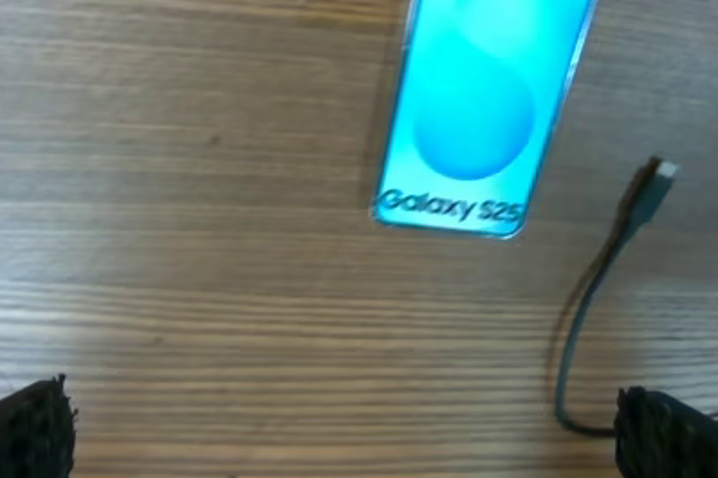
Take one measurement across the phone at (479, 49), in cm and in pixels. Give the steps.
Actual size: about 7.0 cm
Edge pixels: (407, 34), (573, 70)
Size in the image = sqrt((573 - 407)^2 + (70 - 34)^2) = 170 px
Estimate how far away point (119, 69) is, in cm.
22.2
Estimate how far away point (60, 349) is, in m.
0.27
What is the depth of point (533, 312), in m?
0.30
